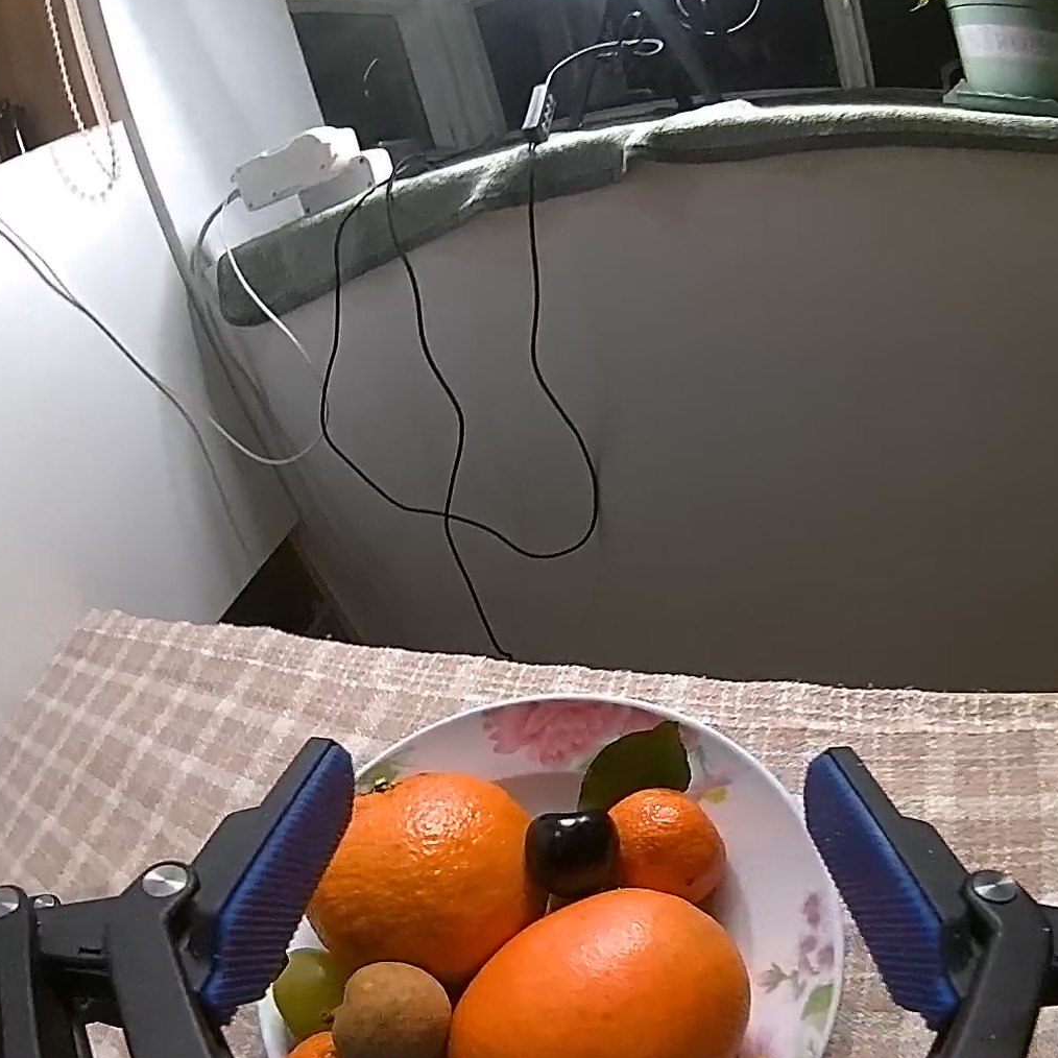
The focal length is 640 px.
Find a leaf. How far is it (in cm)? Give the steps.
Location: (642, 759)
Edges: (583, 777), (685, 753)
Apparent span = sqrt((685 - 583)**2 + (777 - 753)**2) = 105 px
True span ~ 3.2 cm
Depth = focal length * true span / apparent span = 640 * 3.2 / 105 = 19.5 cm
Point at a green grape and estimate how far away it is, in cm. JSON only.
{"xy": [311, 980], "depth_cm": 14.2}
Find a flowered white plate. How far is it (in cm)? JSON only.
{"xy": [780, 910], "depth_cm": 15.6}
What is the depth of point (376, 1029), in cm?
11.4
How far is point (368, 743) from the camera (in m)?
0.272
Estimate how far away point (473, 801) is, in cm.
16.4
